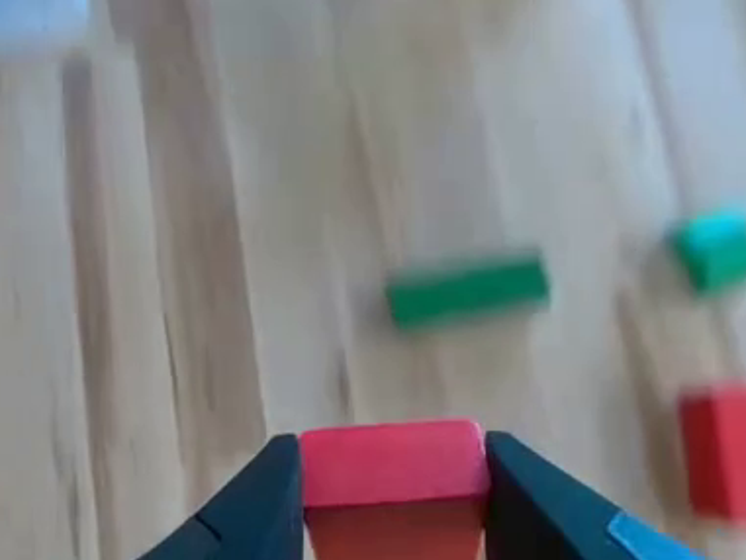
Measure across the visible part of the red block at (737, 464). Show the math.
Physical span ≈ 5.9 cm
Opposite edges: (728, 384), (745, 524)
Span in the image = √((745 - 728)² + (524 - 384)²) = 141 px
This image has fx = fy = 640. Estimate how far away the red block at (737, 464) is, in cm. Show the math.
Depth = focal length · physical span / span in the image = 640 · 5.9 / 141 = 26.8 cm
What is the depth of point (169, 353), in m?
0.320
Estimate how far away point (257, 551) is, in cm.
6.8
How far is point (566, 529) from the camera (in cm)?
7.1
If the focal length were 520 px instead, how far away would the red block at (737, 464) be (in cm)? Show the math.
Depth = focal length · physical span / span in the image = 520 · 5.9 / 141 = 21.8 cm
